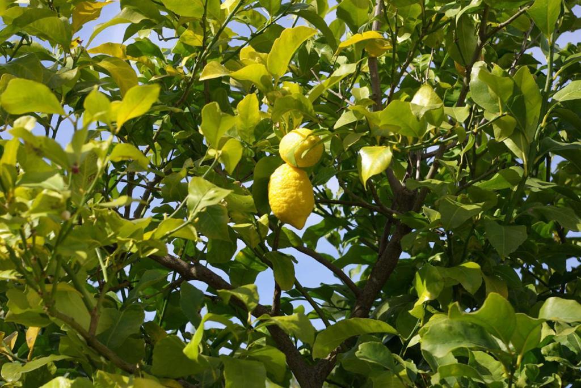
(1) Depth to the green leaf seen at column 346, row 333, please. [feet] Digits only.
Solution: 4.0
(2) How far into the scene is the tree branch seen at column 331, row 268, counting from the camera (feet)? Digits only.
Solution: 4.9
